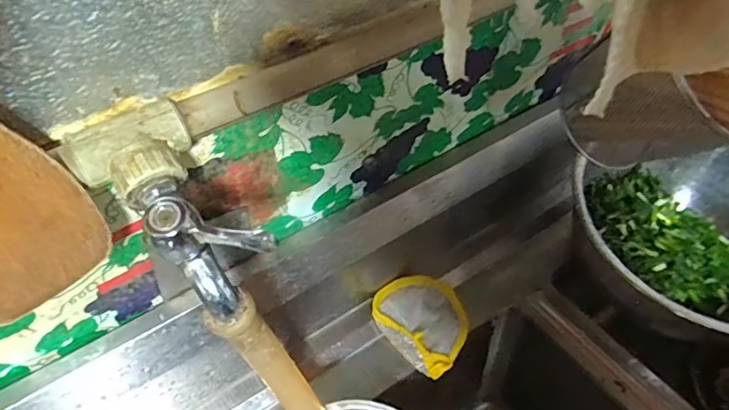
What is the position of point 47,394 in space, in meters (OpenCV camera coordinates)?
(-0.244, 0.146, 0.416)

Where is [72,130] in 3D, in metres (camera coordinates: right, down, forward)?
(-0.172, -0.044, 0.324)

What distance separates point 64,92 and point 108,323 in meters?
0.20

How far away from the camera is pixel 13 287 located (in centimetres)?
30.7

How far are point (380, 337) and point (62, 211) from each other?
341 millimetres

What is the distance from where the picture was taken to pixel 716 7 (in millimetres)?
225

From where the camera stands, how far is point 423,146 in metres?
0.54

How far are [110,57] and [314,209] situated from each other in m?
0.23

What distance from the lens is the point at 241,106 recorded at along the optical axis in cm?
34.4

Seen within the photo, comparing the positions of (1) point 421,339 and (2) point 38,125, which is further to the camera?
(1) point 421,339

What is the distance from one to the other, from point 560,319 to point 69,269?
454 mm

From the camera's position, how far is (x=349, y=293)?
564 mm

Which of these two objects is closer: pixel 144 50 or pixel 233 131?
pixel 144 50

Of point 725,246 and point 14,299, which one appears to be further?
point 725,246

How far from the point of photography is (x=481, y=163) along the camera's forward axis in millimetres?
574

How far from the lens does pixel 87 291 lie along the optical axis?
0.41 m

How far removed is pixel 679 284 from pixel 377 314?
12.45 inches

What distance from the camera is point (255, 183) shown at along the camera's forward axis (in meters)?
0.44

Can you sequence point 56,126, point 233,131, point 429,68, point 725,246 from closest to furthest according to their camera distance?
point 56,126
point 233,131
point 429,68
point 725,246

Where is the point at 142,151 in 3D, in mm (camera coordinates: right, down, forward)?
(-124, -30, 306)

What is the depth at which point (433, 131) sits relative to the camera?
1.758 ft

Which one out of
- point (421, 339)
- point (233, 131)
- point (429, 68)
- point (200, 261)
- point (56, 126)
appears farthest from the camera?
point (421, 339)

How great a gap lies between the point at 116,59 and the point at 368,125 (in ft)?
0.71
